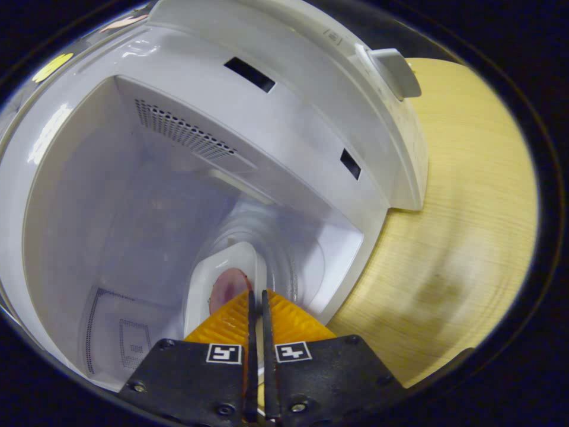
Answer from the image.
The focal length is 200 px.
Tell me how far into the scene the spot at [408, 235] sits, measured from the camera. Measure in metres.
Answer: Close to 0.158 metres.
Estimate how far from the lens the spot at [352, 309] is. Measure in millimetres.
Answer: It's roughly 155 millimetres from the lens.
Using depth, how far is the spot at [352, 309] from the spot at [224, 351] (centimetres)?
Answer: I'd say 14.1 centimetres.
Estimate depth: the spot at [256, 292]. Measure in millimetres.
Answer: I'd estimate 129 millimetres.
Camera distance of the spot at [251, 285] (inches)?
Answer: 5.6 inches from the camera.
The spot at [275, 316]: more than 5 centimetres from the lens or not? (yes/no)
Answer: yes
